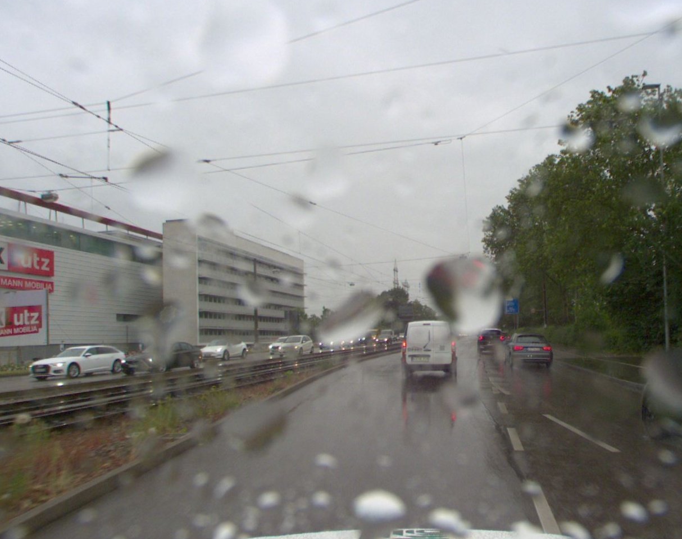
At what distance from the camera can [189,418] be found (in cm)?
1035

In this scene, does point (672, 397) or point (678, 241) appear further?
point (678, 241)

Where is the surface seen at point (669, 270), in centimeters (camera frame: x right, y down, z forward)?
(1337, 1, 2082)

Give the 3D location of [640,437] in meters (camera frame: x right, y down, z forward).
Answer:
(4.20, 2.30, 7.02)

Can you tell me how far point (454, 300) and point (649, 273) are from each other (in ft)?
46.8

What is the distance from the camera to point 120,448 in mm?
6976

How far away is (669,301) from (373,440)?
19.3 m

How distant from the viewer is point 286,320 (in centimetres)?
8012

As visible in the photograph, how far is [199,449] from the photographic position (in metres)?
7.11

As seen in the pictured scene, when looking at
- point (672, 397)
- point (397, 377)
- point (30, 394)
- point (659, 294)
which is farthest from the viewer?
point (659, 294)

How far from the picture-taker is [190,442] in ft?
23.3

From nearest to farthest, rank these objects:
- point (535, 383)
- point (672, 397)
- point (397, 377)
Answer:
point (672, 397)
point (397, 377)
point (535, 383)

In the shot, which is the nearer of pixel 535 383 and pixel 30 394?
pixel 30 394

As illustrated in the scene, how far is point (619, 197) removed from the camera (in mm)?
24179

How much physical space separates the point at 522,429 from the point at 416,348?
8150mm

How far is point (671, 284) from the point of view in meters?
23.4

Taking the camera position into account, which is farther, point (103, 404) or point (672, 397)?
point (103, 404)

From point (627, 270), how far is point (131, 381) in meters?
23.5

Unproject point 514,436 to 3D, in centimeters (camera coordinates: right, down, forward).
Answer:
(249, 233, 729)

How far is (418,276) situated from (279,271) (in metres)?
35.0

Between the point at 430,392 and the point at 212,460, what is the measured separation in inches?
405

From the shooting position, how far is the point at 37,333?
4412cm

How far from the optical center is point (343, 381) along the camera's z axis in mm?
16000
